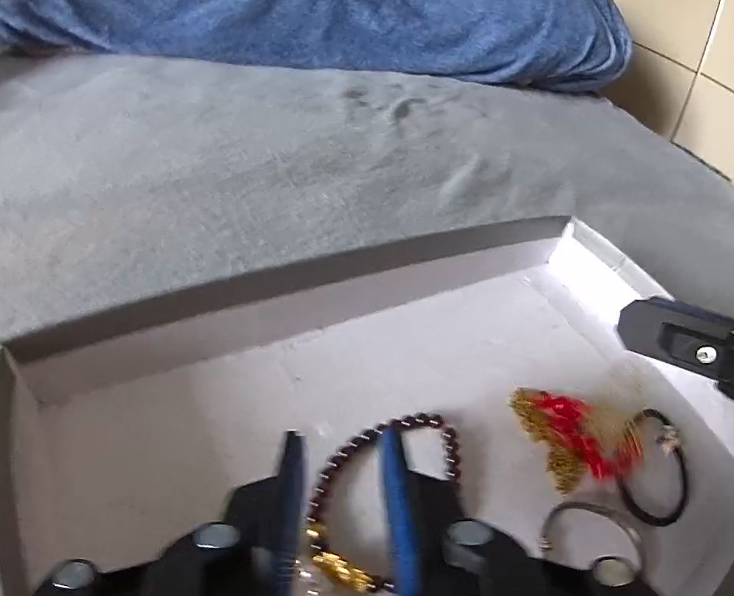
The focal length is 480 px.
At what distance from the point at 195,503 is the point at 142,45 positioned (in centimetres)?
73.4

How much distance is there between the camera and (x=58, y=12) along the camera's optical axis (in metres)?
0.535

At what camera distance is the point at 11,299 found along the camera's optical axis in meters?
0.189

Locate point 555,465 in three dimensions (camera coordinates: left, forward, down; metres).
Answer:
(-0.075, 0.169, 0.065)

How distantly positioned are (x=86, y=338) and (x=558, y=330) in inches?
8.64

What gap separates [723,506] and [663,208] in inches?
15.76

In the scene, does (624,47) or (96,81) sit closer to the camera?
(96,81)

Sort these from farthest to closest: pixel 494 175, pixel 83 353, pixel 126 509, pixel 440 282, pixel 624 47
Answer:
pixel 624 47
pixel 494 175
pixel 440 282
pixel 83 353
pixel 126 509

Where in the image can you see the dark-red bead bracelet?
[358, 443]

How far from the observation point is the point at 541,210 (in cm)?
37.3

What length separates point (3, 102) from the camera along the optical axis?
1.314 ft

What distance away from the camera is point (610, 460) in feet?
0.567

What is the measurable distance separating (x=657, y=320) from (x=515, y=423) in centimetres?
7.3

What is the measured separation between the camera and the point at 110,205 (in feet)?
0.869

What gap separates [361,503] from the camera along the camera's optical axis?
0.487 ft

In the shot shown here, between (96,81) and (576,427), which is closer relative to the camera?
(576,427)

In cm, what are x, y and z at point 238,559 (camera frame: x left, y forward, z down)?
(2.2, 7.2, 4.5)

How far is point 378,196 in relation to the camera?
1.080 ft
